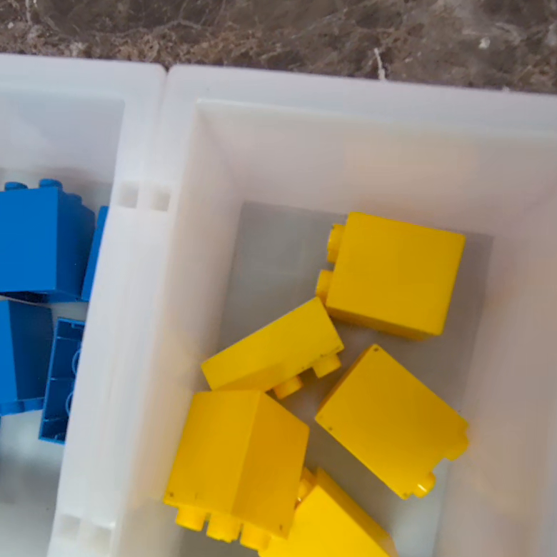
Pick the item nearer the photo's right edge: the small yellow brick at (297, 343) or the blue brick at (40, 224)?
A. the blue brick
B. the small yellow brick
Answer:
B.
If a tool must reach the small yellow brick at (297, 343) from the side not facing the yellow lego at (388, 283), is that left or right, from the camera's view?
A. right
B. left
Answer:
B.
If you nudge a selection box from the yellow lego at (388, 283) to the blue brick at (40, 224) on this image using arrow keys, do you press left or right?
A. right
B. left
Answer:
B.
